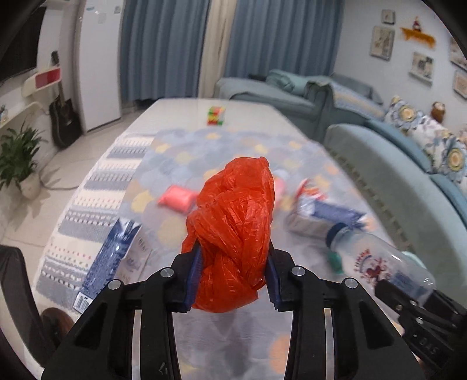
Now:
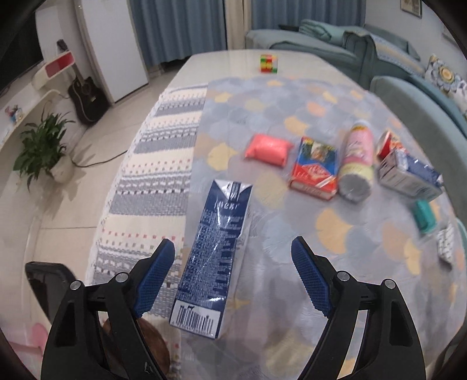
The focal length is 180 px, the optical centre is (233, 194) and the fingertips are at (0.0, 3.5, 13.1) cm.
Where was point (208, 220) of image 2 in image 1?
[108, 245]
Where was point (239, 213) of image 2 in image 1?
[128, 243]
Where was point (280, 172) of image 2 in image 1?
[183, 218]
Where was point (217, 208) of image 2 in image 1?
[115, 238]
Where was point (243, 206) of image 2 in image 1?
[131, 238]
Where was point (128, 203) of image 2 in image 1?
[72, 227]
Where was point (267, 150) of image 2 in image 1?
[175, 199]
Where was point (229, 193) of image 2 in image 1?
[126, 228]
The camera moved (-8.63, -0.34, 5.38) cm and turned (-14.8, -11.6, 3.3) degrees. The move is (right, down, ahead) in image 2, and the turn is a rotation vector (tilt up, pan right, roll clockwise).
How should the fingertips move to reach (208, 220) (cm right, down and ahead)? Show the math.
In image 1: (108, 245)
Lens distortion: too large to triangulate
Depth ≈ 15.1 cm
Right of the camera = (x - centre x) * depth / focal length = (208 - 233) * 15.1 / 180 = -2.1 cm
Down from the camera = (y - centre y) * depth / focal length = (220 - 194) * 15.1 / 180 = 2.2 cm
From the fingertips = (right, down, depth) - fingertips = (-2.1, 2.2, 15.1) - (0.0, 3.5, 13.1) = (-2.1, -1.3, 2.0) cm
Would closing now pinch that exact spot? no
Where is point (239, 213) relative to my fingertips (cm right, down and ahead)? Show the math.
In image 1: (128, 243)
Lens distortion: too large to triangulate
Depth ≈ 15.3 cm
Right of the camera = (x - centre x) * depth / focal length = (239 - 233) * 15.3 / 180 = 0.5 cm
Down from the camera = (y - centre y) * depth / focal length = (213 - 194) * 15.3 / 180 = 1.6 cm
From the fingertips = (right, down, depth) - fingertips = (0.5, 1.6, 15.3) - (0.0, 3.5, 13.1) = (0.5, -1.9, 2.2) cm
Would closing now pinch that exact spot? no
